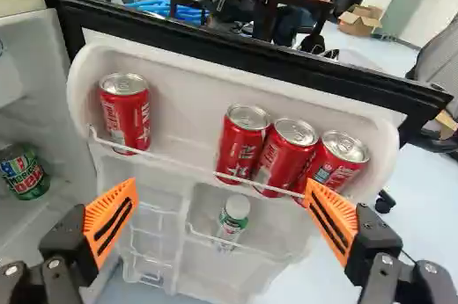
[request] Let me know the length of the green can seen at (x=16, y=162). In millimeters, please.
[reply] 124
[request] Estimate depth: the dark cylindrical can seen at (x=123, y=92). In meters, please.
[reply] 0.248
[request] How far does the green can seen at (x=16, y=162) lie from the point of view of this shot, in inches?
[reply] 15.0
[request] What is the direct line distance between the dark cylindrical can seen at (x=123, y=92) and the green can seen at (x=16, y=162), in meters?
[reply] 0.312
